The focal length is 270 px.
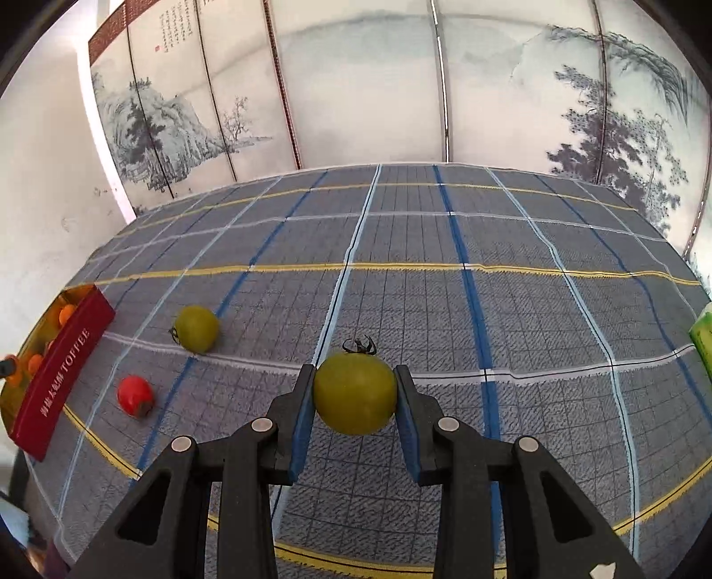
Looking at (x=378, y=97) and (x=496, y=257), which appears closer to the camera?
(x=496, y=257)

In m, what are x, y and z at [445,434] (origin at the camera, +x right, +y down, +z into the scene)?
(0.026, 0.037, 0.068)

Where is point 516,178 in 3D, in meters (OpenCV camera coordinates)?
(0.289, -0.221, 0.387)

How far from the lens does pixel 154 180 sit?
1.180 m

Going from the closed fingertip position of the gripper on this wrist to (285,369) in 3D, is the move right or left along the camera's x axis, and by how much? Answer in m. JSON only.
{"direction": "left", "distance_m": 0.046}

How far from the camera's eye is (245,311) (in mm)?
218

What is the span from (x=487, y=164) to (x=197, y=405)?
0.880 metres

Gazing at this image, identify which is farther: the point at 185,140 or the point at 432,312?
the point at 185,140

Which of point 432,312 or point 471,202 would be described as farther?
point 471,202

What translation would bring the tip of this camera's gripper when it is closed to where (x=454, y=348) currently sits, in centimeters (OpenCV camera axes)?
(6.2, -0.8, 3.5)

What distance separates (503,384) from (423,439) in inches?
3.81

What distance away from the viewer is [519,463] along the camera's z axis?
0.053m

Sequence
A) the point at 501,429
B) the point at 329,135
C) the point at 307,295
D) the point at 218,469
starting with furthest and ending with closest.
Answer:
the point at 329,135 > the point at 307,295 > the point at 501,429 > the point at 218,469

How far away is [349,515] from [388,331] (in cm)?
11.8

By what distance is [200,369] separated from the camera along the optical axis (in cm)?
17.7

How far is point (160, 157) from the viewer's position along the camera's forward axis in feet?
3.512

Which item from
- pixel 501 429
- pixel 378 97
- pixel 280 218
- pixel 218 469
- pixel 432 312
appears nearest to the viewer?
pixel 218 469

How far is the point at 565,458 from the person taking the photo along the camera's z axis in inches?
3.72

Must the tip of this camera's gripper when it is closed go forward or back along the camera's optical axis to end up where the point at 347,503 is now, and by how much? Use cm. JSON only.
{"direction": "back", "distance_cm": 2.4}

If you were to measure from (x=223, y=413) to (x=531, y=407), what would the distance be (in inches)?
7.28

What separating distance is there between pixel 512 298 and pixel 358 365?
6.02 inches

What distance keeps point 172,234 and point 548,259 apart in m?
0.560

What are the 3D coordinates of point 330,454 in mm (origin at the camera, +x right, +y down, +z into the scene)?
(-12, 78, 126)

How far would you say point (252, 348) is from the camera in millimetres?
187

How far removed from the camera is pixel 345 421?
3.67 inches

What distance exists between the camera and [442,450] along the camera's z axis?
6.6 centimetres

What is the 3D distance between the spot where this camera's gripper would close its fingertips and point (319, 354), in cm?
5.3
